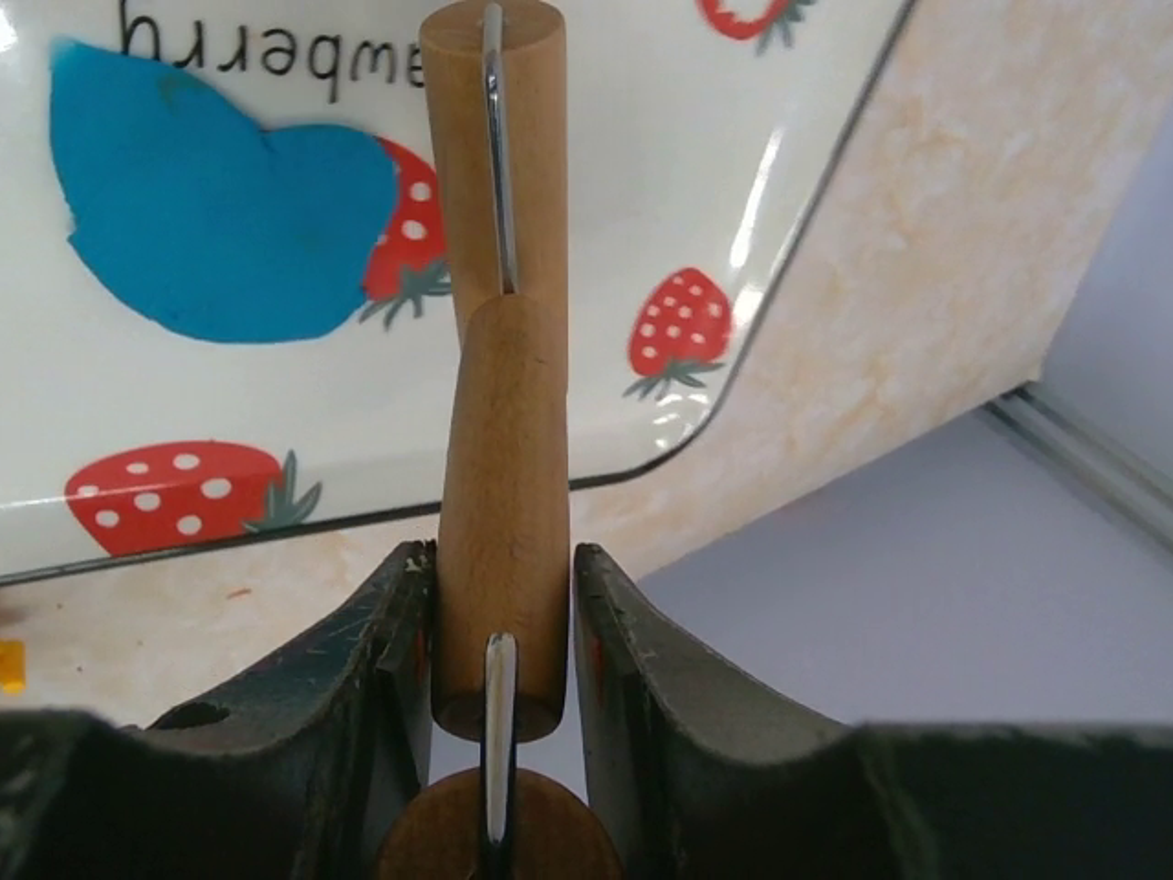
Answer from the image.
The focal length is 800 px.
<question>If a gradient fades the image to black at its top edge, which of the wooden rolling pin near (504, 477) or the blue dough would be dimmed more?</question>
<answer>The blue dough</answer>
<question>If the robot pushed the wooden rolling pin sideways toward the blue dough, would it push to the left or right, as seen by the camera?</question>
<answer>Left</answer>
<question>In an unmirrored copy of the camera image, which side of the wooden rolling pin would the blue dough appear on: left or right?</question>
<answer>Left</answer>
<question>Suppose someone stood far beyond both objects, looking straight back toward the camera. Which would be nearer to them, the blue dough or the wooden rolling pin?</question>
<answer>The blue dough</answer>
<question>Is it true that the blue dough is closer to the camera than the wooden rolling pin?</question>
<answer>No</answer>
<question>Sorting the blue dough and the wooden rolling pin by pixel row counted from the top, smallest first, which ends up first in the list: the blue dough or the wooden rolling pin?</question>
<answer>The blue dough</answer>
